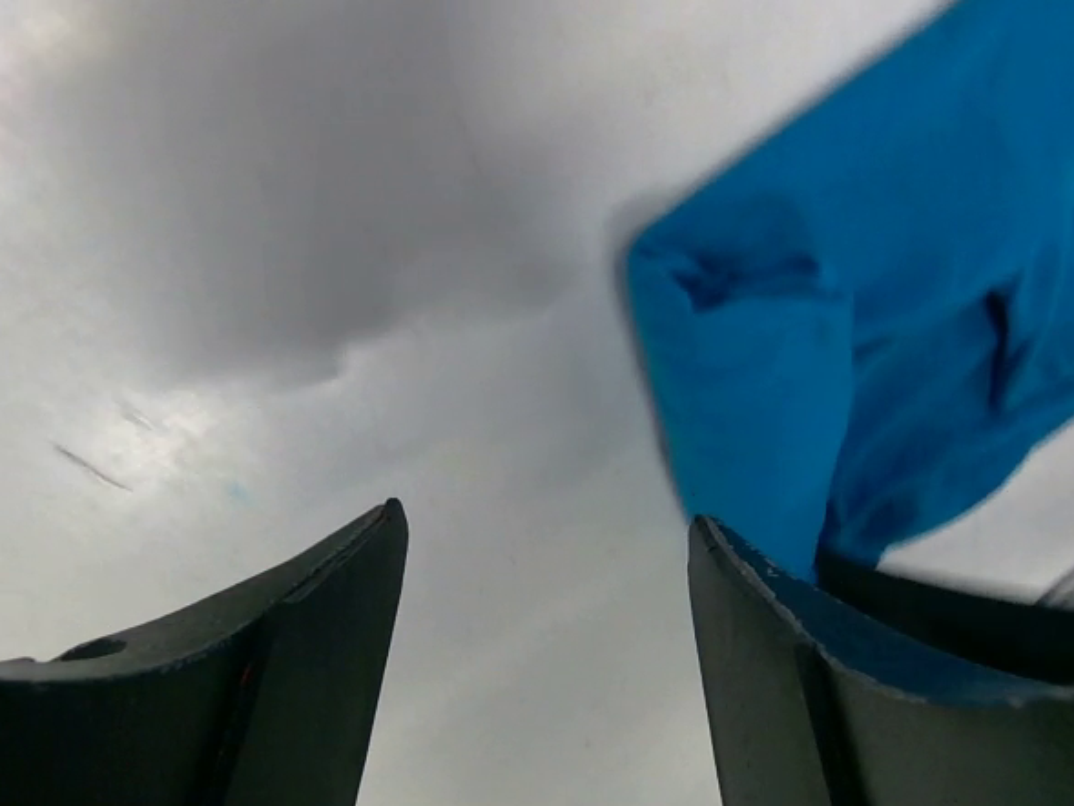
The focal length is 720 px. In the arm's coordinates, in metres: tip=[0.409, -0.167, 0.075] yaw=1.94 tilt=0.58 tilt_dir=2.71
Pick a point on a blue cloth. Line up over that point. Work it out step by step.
Blue cloth: pixel (919, 278)
Spot straight below the gripper: (460, 409)
Offset right in the picture ≈ 0.154 m
Offset up in the picture ≈ 0.024 m
Picture right, in the arm's axes = (cos(yaw), sin(yaw)) = (cos(1.94), sin(1.94)) = (-0.361, 0.933)
Picture up, in the arm's axes = (-sin(yaw), cos(yaw)) = (-0.933, -0.361)
Move = offset right × picture right + offset up × picture up = 0.154 × (-0.361, 0.933) + 0.024 × (-0.933, -0.361) = (-0.078, 0.135) m
Goal = tip + move = (0.409, -0.167) + (-0.078, 0.135) = (0.331, -0.032) m
Length of the move = √((-0.078)² + 0.135²) = 0.156 m
Lined up before moving (within 0.02 m)? 0.156 ≥ 0.02, so no
